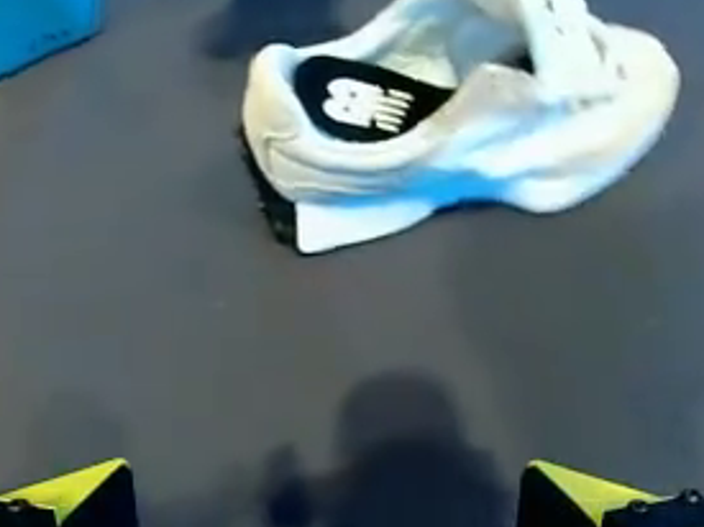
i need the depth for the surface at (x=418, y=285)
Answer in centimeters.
32.0 centimetres from the camera.
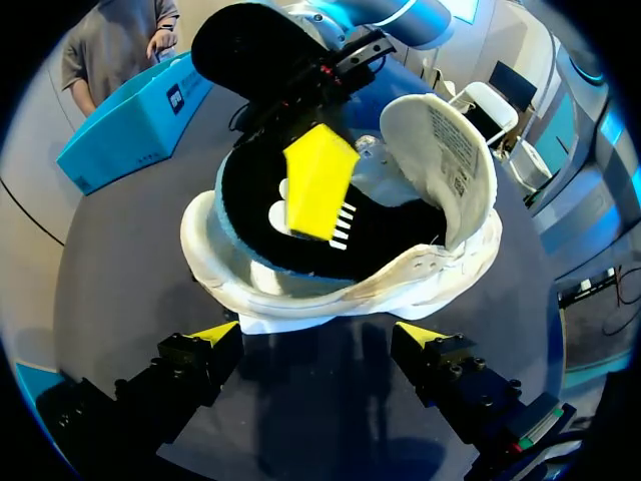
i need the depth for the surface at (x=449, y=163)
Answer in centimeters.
7.9 centimetres from the camera.
